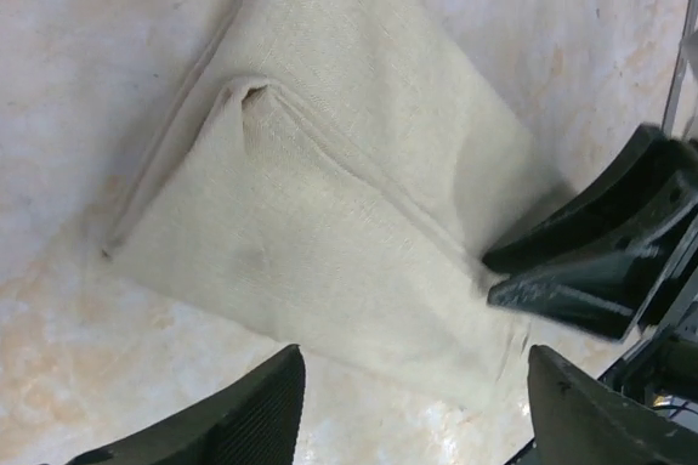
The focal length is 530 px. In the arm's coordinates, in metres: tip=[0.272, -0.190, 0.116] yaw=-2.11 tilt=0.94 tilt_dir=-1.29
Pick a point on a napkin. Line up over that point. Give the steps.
Napkin: pixel (342, 217)
Going straight down, the gripper lands at: (248, 295)
Offset right in the image ≈ 0.049 m
Offset up in the image ≈ 0.029 m
Image right, in the arm's axes = (cos(yaw), sin(yaw)) = (cos(-2.11), sin(-2.11)) = (-0.513, -0.858)
Image up, in the arm's axes = (-sin(yaw), cos(yaw)) = (0.858, -0.513)
Move = offset right × image right + offset up × image up = 0.049 × (-0.513, -0.858) + 0.029 × (0.858, -0.513) = (0.000, -0.057) m
Goal = tip + move = (0.272, -0.190) + (0.000, -0.057) = (0.272, -0.247) m
Length of the move = √(0.000² + (-0.057)²) = 0.057 m
Lined up to begin with (within 0.02 m)? 0.057 ≥ 0.02, so no
